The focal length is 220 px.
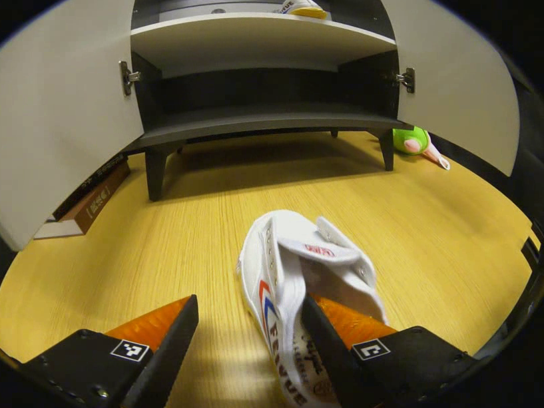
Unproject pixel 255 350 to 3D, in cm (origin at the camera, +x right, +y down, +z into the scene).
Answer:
(-1.1, 13.5, 13.5)

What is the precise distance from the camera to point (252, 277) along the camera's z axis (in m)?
0.160

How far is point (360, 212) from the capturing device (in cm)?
28.2

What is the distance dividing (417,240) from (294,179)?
228 mm

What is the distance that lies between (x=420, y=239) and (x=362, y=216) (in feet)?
0.301

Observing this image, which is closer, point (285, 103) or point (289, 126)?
point (289, 126)

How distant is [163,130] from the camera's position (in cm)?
25.9

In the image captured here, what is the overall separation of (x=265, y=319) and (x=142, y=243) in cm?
19.6

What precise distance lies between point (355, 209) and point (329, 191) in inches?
2.42

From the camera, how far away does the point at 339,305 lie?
124 millimetres

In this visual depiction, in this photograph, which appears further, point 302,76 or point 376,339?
point 302,76

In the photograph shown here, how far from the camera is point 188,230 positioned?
0.848ft

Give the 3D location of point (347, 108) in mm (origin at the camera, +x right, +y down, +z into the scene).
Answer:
(162, -229, 388)

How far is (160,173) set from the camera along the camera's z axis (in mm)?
304

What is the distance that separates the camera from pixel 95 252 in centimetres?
21.4

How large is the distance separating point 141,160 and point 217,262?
439 millimetres

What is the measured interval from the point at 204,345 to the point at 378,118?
42.5 cm

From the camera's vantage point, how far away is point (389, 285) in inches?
7.20

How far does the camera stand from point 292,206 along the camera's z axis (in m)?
0.297

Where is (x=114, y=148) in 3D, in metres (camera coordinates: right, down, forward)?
(-0.166, -0.070, 0.174)

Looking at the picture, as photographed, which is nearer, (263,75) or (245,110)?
(245,110)

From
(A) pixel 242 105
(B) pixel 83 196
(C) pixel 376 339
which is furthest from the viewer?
(A) pixel 242 105

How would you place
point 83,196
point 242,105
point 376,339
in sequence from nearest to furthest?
point 376,339
point 83,196
point 242,105
